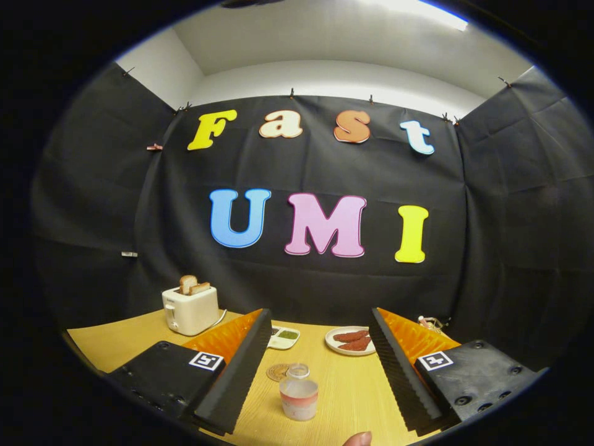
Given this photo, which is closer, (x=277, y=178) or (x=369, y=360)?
(x=369, y=360)

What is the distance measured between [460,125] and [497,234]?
0.849 meters

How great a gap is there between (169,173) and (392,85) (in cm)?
171.9

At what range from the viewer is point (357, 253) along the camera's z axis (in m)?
0.799

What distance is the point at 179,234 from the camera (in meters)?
0.929

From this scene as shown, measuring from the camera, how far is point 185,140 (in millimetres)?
1055

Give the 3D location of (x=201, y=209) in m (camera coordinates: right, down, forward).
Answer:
(-0.484, -0.080, 0.944)

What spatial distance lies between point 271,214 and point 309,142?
0.450m

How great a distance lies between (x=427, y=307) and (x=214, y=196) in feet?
3.895

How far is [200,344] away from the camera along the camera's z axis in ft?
0.262

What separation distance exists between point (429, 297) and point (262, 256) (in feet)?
2.593

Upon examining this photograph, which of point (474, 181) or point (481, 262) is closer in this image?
point (481, 262)

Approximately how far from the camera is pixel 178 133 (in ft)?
3.558

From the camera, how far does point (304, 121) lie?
96.7 centimetres

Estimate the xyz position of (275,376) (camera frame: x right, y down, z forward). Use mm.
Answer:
(-63, 372, 310)

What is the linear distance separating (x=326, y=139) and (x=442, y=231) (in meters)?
0.761

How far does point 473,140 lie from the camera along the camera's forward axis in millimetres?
738

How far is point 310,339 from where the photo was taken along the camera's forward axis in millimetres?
506

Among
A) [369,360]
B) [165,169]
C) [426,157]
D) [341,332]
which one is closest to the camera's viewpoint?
[369,360]

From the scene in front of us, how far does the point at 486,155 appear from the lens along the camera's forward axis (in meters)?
0.643

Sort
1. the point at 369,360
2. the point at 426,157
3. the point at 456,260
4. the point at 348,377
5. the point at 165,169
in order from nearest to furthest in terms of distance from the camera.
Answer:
1. the point at 348,377
2. the point at 369,360
3. the point at 456,260
4. the point at 426,157
5. the point at 165,169

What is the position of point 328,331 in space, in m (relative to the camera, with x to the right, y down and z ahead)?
(0.096, 0.419, 0.591)

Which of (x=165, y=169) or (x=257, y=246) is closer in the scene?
(x=257, y=246)
